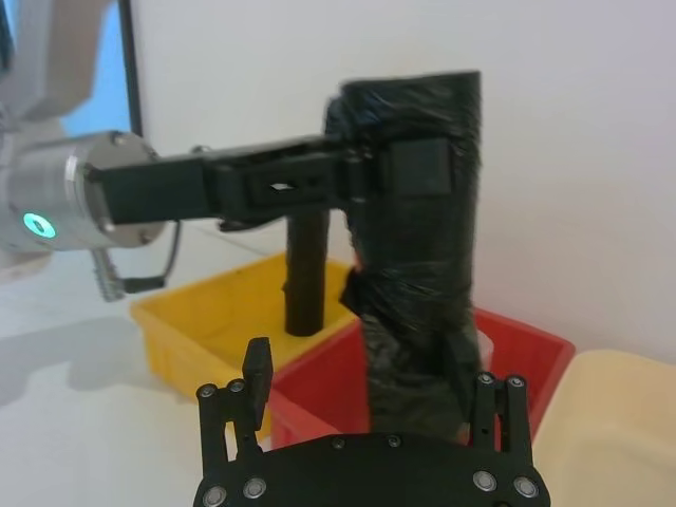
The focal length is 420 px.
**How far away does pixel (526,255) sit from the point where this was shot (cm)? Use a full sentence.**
The camera is separated from pixel (526,255) by 44.5 cm.

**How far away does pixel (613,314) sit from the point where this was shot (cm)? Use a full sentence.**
The camera is separated from pixel (613,314) by 40.9 cm.

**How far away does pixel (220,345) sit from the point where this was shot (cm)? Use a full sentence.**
The camera is separated from pixel (220,345) by 46.5 cm.

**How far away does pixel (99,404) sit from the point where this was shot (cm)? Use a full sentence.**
The camera is separated from pixel (99,404) by 38.6 cm.

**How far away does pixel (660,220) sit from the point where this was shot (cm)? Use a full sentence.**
The camera is separated from pixel (660,220) by 36.6 cm.

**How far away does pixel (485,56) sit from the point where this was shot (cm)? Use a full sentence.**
The camera is separated from pixel (485,56) by 42.0 cm.

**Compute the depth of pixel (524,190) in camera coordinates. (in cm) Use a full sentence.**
Seen from the camera, pixel (524,190) lies at a depth of 43.0 cm.

